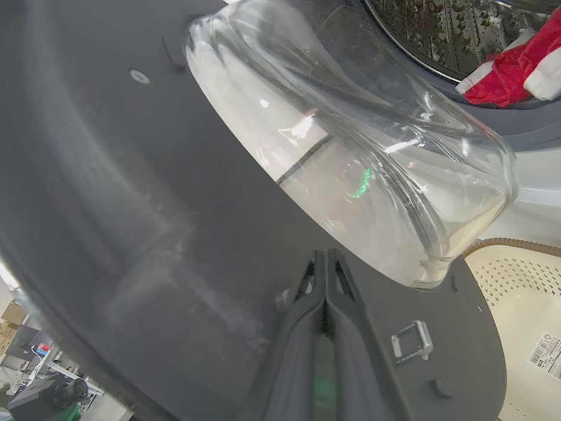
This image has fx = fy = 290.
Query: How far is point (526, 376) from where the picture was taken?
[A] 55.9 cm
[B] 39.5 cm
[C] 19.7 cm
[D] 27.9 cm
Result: B
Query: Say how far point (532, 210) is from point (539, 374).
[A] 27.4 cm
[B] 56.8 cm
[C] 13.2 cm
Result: A
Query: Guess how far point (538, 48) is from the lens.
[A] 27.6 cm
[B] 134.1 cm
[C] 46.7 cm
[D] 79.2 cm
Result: A
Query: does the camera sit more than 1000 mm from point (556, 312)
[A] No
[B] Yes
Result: A
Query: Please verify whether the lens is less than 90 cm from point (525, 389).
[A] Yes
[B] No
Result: A
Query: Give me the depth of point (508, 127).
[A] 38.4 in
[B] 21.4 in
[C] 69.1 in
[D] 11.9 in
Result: D
